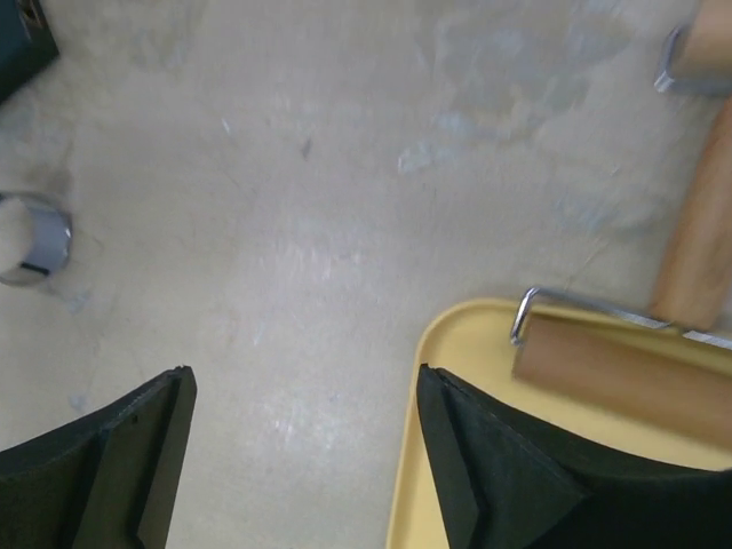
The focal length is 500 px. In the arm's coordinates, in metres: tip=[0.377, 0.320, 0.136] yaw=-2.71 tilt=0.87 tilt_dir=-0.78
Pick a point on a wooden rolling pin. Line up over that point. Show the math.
Wooden rolling pin: at (718, 408)
Going straight down, the gripper lands at: (396, 328)
Gap right in the image ≈ 0.132 m
Gap up in the image ≈ -0.023 m
Image right, in the arm's axes = (cos(yaw), sin(yaw)) = (cos(-2.71), sin(-2.71)) = (-0.908, -0.418)
Image up, in the arm's axes = (-sin(yaw), cos(yaw)) = (0.418, -0.908)
Move = gap right × image right + gap up × image up = 0.132 × (-0.908, -0.418) + (-0.023) × (0.418, -0.908) = (-0.129, -0.034) m
Target = tip + move = (0.377, 0.320) + (-0.129, -0.034) = (0.248, 0.286) m
Length of the move = √((-0.129)² + (-0.034)²) = 0.133 m
Lined up to begin with (within 0.02 m)? 0.133 ≥ 0.02, so no
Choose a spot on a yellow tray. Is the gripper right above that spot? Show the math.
Yellow tray: at (466, 348)
Going straight down, the gripper lands at: (396, 328)
Gap right in the image ≈ 0.035 m
Gap up in the image ≈ -0.008 m
Image right, in the arm's axes = (cos(yaw), sin(yaw)) = (cos(-2.71), sin(-2.71)) = (-0.908, -0.418)
Image up, in the arm's axes = (-sin(yaw), cos(yaw)) = (0.418, -0.908)
Move = gap right × image right + gap up × image up = 0.035 × (-0.908, -0.418) + (-0.008) × (0.418, -0.908) = (-0.035, -0.007) m
Target = tip + move = (0.377, 0.320) + (-0.035, -0.007) = (0.342, 0.313) m
Length of the move = √((-0.035)² + (-0.007)²) = 0.036 m
Lined up (within 0.02 m)? 0.036 ≥ 0.02, so no
